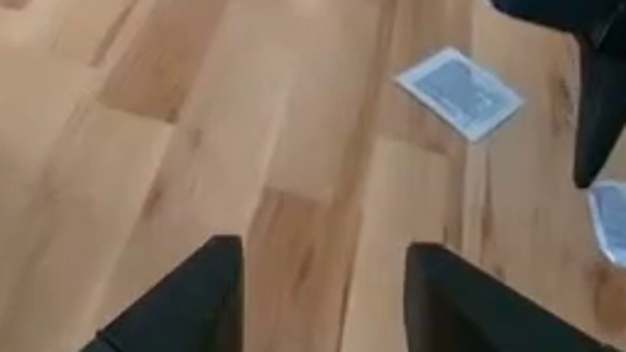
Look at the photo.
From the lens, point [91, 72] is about 359mm away.
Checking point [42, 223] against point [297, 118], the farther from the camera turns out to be point [297, 118].
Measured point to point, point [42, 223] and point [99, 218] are 21mm apart.
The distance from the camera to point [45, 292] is 281mm.
